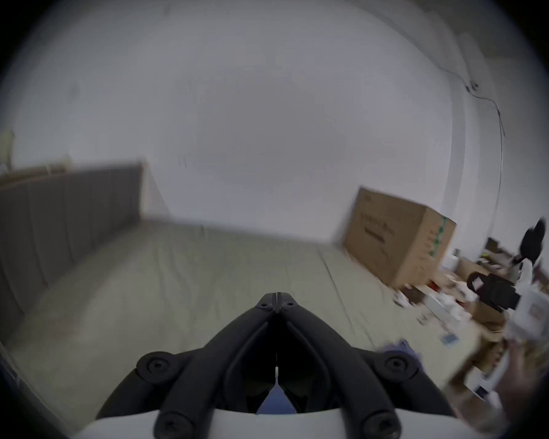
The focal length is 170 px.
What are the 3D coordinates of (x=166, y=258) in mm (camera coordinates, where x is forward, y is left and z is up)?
(611, 438, -157)

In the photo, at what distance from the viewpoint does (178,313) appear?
38.7 cm

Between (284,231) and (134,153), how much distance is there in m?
1.17

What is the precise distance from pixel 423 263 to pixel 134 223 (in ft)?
5.71

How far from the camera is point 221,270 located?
64.7cm

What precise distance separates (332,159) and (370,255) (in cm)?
69.6

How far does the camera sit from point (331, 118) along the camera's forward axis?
103.3 cm

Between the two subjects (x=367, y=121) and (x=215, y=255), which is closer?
(x=215, y=255)

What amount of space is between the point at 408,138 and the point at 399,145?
0.564ft

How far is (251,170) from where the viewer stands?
1051 mm

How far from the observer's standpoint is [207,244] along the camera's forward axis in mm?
829

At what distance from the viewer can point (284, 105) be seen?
3.153 feet

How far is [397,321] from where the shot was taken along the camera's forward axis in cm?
51.8

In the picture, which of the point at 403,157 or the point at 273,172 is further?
the point at 403,157

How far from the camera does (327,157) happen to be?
111.3 cm

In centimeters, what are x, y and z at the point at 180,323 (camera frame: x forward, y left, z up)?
(35.8, 24.6, -26.9)

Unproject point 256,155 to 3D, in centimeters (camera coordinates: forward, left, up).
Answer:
(102.9, 11.1, 39.6)

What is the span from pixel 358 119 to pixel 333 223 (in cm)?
82.7

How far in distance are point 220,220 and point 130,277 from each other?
70.8cm

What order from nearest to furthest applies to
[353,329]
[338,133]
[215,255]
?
[353,329] → [215,255] → [338,133]

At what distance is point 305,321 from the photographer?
71 millimetres

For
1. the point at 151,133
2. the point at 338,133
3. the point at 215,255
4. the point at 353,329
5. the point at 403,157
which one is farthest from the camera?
the point at 403,157
